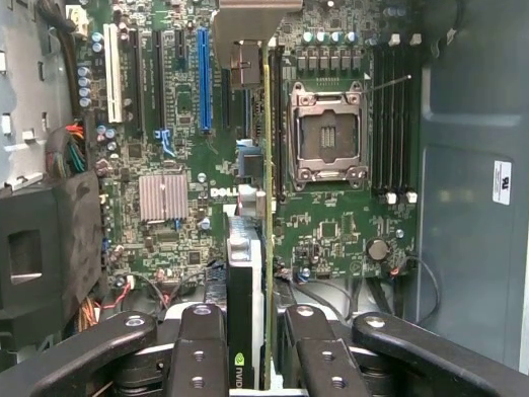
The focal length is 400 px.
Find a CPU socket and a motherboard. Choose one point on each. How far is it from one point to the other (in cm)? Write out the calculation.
CPU socket: at (327, 123), depth ≈ 37.6 cm
Motherboard: at (177, 144), depth ≈ 37.2 cm
Gap across the image ≈ 14.2 cm
Depth gap = 37.6 − 37.2 = 0.4 cm
Distance = √(gap across the image² + depth gap²) = √(14.2² + 0.4²) = 14.2 cm
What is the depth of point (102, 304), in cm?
36.4
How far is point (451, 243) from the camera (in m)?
0.34
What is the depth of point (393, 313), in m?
0.42
